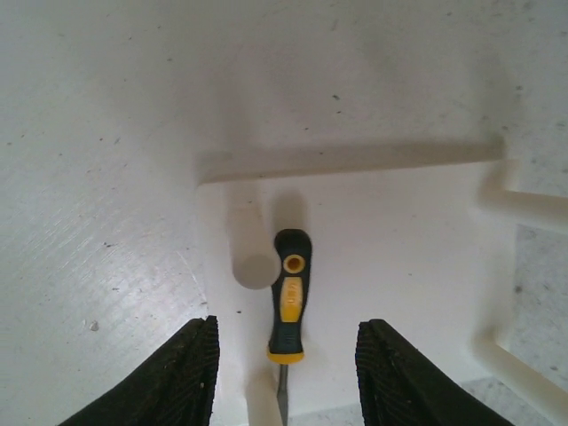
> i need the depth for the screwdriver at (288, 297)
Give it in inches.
5.5 in
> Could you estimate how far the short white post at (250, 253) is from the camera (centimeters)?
10.0 cm
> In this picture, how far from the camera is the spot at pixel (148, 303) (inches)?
6.4 in
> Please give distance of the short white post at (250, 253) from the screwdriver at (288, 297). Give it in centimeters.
4.8 cm
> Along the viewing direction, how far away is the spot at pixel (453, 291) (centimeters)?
18.3 cm
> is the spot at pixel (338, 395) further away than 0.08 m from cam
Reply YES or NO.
YES
